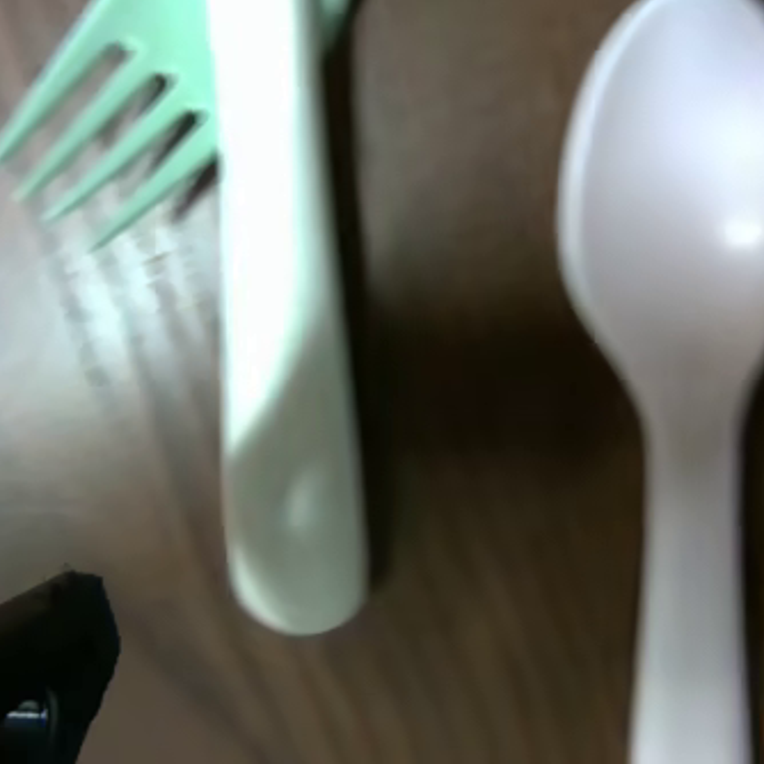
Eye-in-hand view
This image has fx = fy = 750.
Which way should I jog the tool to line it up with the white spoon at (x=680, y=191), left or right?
Right, I think.
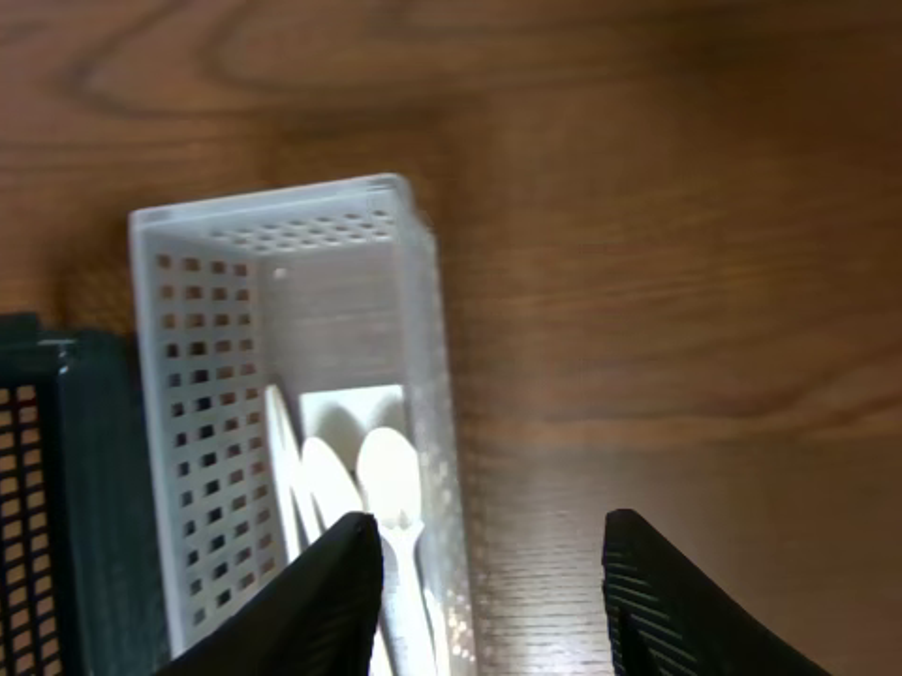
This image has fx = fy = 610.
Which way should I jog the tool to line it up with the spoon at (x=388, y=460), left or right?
Left, I think.
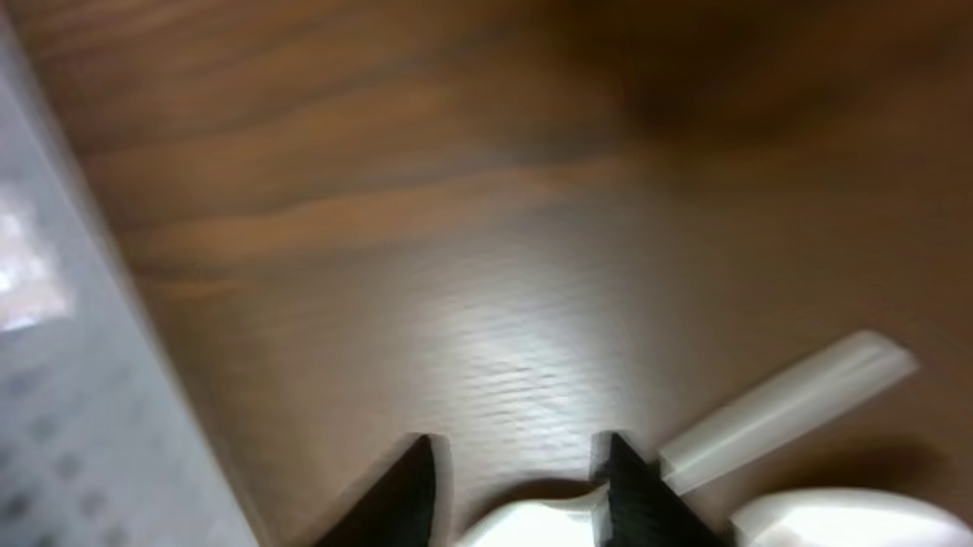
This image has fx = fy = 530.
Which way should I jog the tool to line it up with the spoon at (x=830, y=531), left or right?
Right, I think.
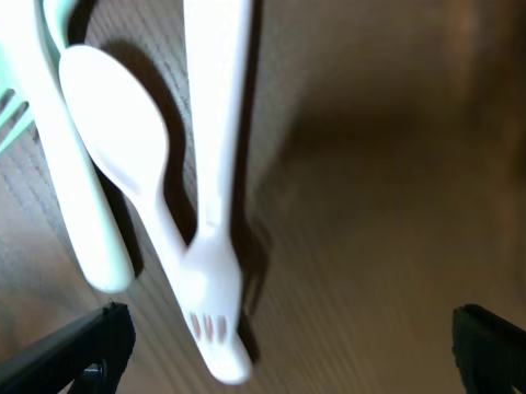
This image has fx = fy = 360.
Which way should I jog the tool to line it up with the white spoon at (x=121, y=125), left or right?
Left, I think.
